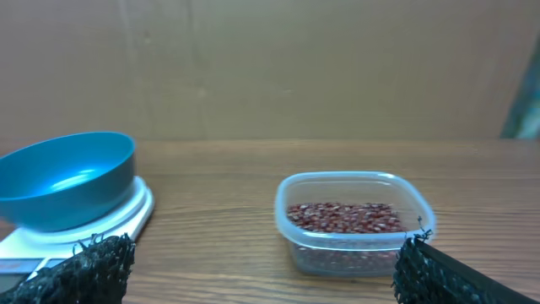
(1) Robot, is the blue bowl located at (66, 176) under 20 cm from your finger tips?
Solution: no
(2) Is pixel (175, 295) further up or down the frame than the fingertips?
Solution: down
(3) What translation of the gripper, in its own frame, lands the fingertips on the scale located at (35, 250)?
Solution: 26.7 cm left, 16.1 cm down, 16.1 cm forward
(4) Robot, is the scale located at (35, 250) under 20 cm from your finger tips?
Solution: no
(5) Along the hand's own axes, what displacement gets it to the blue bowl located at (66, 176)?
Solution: 29.9 cm left, 13.0 cm down, 27.4 cm forward
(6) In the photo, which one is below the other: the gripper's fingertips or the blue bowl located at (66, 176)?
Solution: the gripper's fingertips
